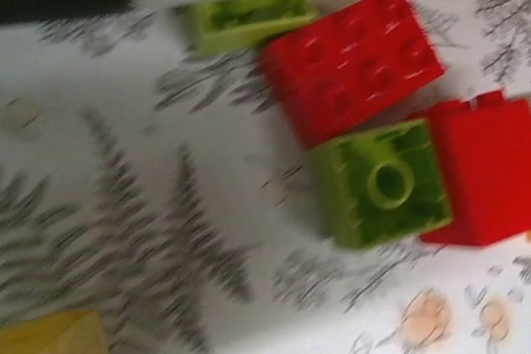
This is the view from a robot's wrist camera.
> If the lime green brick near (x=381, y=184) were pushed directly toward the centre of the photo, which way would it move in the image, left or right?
left
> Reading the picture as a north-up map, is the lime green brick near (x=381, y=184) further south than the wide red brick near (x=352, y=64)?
yes
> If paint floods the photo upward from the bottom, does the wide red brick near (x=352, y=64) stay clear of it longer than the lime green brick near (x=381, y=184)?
yes
